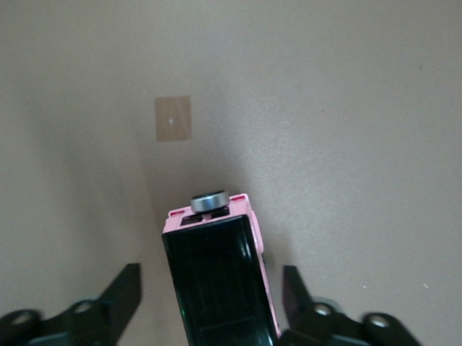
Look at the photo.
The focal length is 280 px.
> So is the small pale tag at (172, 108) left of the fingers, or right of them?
Left, I think.
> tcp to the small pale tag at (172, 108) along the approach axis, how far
Approx. 0.031 m.
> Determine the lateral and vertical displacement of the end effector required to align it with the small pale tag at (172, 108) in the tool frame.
The gripper should go 0.029 m left and 0.100 m up.
